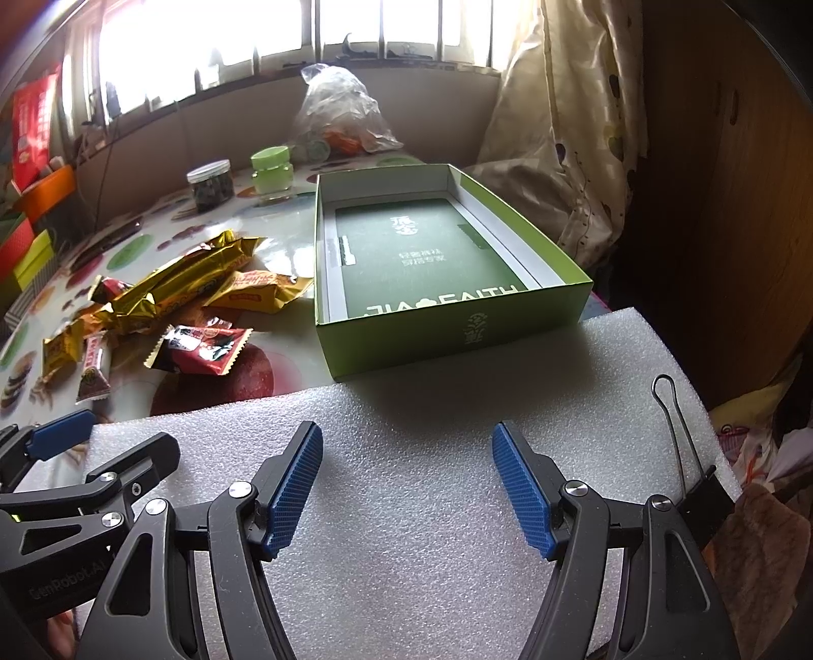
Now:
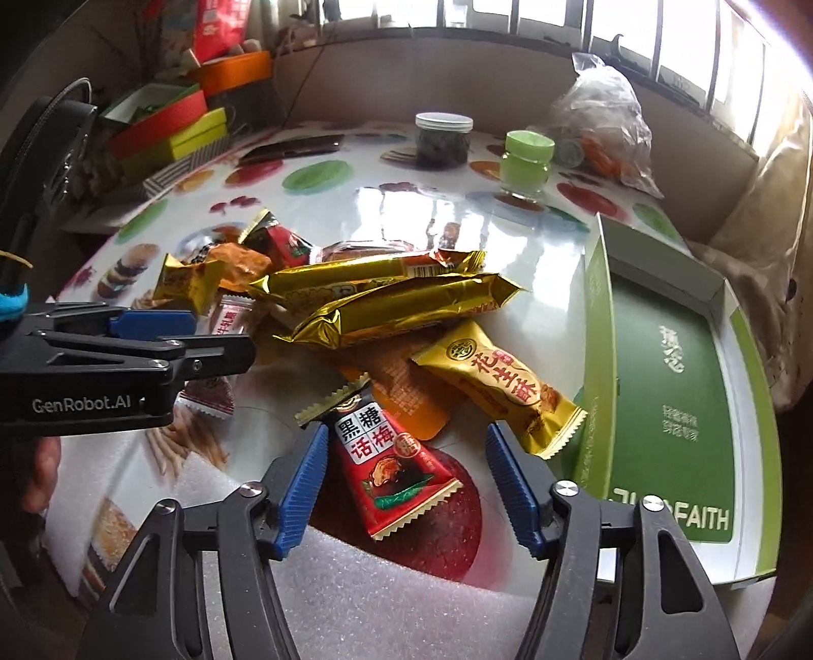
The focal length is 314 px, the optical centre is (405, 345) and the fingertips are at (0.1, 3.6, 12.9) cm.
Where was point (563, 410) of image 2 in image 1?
[302, 282]
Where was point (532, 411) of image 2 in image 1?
[272, 285]
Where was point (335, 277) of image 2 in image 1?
[148, 285]
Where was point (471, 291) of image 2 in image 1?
[227, 254]
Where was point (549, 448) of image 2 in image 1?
[292, 300]
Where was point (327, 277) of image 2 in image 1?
[143, 287]
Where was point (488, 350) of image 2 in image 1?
[242, 275]
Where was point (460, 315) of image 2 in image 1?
[226, 271]
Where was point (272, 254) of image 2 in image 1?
[110, 300]
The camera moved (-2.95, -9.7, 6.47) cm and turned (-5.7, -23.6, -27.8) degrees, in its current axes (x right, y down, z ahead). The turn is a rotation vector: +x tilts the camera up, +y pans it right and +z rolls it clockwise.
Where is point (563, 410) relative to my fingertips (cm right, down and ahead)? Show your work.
Same point in image 1: (302, 282)
Lens distortion: too large to triangulate
Depth ≈ 12.8 cm
Right of the camera ≈ 7.2 cm
Down from the camera ≈ 3.0 cm
Offset = (right, down, depth) − fingertips = (7.2, 3.0, 12.8) − (0.1, 3.6, 12.9) = (7.1, -0.6, -0.1) cm
Between the fingers? no
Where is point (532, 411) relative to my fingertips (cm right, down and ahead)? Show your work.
Same point in image 1: (272, 285)
Lens distortion: too large to triangulate
Depth ≈ 11.9 cm
Right of the camera ≈ 5.2 cm
Down from the camera ≈ 2.7 cm
Offset = (right, down, depth) − fingertips = (5.2, 2.7, 11.9) − (0.1, 3.6, 12.9) = (5.1, -0.9, -1.0) cm
Between the fingers? no
